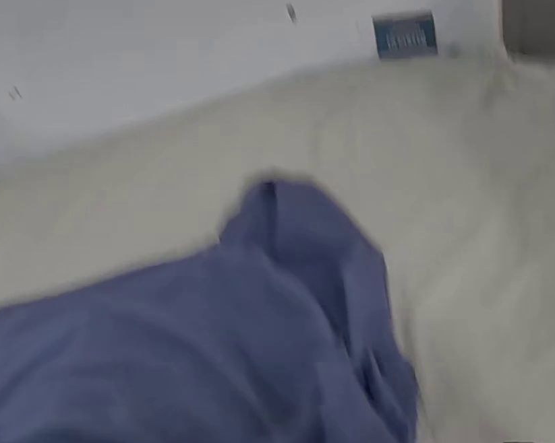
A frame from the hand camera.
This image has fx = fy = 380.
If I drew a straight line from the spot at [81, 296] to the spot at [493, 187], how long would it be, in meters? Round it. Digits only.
0.50
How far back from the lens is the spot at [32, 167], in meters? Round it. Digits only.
1.18
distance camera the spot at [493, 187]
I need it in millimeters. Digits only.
383
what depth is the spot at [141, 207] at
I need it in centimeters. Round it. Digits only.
59
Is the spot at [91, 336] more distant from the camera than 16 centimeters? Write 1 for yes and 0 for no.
1
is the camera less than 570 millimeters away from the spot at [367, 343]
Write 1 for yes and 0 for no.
1
